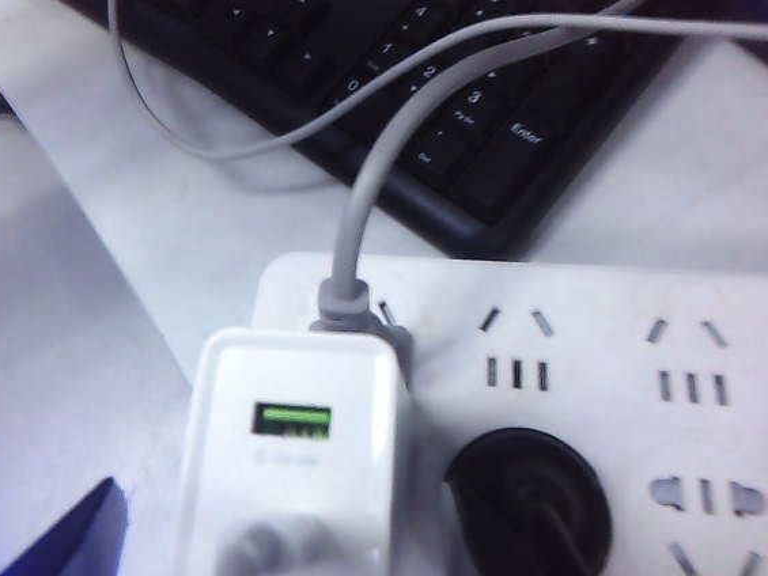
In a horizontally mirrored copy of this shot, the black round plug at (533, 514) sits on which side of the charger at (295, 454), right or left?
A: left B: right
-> A
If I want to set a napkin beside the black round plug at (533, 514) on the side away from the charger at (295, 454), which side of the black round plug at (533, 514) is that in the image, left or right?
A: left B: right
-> B
